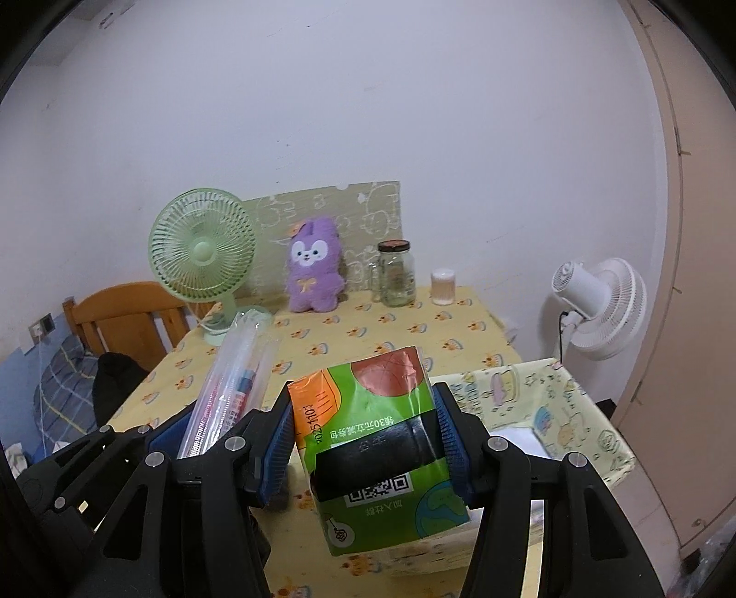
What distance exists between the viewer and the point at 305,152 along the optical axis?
60.0 centimetres

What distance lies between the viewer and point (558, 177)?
58.6 centimetres

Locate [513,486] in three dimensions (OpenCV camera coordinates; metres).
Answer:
(0.038, 0.044, 0.056)

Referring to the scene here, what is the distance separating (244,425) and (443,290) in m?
0.582

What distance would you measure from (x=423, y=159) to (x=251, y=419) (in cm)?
68.7

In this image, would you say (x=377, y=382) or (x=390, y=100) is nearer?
(x=377, y=382)

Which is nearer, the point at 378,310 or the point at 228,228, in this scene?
the point at 228,228

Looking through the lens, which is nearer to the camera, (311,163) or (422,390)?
(422,390)

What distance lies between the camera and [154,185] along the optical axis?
0.610 m

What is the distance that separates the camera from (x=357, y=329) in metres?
0.567

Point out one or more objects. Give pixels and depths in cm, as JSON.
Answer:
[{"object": "white fan", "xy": [598, 308], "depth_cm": 54.2}, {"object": "fabric storage box", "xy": [570, 414], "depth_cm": 20.8}]

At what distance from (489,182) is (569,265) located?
29.3 cm

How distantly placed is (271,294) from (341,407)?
720mm

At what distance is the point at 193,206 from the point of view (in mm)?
404

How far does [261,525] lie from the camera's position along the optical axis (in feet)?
0.693

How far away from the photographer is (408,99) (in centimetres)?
53.4

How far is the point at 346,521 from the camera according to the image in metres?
0.080

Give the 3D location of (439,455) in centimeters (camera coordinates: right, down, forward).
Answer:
(2.5, 4.7, 8.7)
